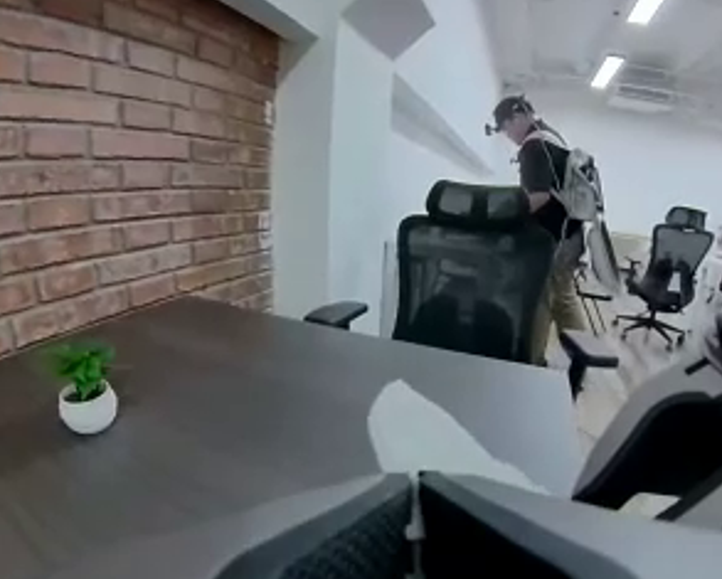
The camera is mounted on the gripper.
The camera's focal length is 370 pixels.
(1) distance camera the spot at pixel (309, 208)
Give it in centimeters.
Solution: 103.6
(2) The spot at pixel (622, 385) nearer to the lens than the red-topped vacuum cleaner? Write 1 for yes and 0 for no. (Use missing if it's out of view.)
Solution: missing
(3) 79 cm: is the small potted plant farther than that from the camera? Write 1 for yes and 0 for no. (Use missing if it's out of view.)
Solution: 0
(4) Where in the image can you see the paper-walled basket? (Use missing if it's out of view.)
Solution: missing
